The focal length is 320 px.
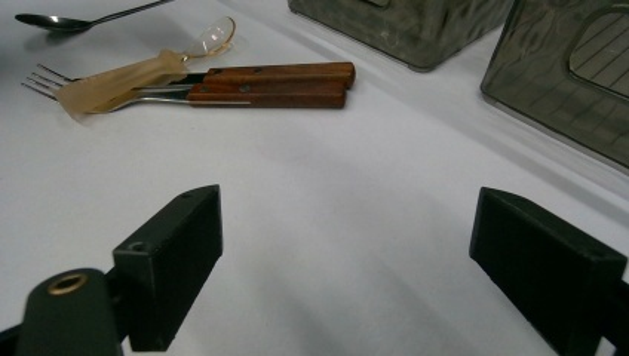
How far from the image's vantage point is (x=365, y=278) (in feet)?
0.42

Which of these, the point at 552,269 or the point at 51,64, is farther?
the point at 51,64

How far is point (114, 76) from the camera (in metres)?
0.21

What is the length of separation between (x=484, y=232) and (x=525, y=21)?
0.387 ft

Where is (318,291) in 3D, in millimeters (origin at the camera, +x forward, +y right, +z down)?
(126, 2, 44)

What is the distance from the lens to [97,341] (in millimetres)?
44

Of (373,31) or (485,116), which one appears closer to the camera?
(485,116)

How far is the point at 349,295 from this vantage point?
0.12 metres

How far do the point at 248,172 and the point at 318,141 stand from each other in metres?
0.04

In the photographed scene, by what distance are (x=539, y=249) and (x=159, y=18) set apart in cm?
33.7

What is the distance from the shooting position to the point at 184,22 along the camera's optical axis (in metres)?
0.28

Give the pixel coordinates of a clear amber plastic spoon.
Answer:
(132, 73)

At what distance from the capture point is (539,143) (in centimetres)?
16.5

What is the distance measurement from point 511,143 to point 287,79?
13.0cm

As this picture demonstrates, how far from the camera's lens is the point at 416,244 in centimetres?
13.5

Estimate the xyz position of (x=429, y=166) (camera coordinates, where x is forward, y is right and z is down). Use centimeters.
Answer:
(16.0, 5.7, -0.6)

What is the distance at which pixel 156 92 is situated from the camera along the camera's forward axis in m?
0.21

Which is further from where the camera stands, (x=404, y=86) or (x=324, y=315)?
(x=404, y=86)
